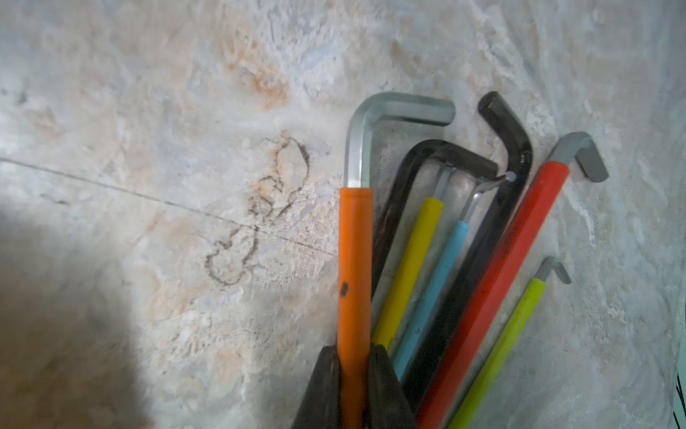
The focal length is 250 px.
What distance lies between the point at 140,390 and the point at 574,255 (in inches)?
9.61

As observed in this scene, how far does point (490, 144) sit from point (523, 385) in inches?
5.94

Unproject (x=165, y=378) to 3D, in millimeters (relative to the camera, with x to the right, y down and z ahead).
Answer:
(-61, 52, 88)

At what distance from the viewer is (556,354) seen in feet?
0.58

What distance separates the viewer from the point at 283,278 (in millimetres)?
100

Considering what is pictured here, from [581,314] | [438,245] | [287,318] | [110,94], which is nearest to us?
[110,94]

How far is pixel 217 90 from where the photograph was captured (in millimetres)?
85

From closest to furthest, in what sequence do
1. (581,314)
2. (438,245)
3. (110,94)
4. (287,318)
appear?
(110,94)
(287,318)
(438,245)
(581,314)

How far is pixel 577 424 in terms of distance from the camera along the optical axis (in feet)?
0.66

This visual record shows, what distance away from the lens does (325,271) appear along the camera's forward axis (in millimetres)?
106

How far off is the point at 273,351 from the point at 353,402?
0.04 m

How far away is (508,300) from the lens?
153 millimetres

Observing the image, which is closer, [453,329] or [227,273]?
[227,273]

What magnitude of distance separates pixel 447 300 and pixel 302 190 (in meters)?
0.09

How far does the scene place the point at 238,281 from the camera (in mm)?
93

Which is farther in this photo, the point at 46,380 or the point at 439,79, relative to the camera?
the point at 439,79

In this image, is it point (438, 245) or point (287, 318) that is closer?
point (287, 318)

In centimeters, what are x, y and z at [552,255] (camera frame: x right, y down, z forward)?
(13.6, 2.5, 16.3)

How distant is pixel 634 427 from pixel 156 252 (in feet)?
1.40

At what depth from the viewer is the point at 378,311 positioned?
11.8 cm

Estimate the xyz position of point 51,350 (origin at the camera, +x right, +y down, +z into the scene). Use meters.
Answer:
(-0.086, 0.037, 0.076)

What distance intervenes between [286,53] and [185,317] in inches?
3.65

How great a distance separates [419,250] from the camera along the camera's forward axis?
11.4 centimetres
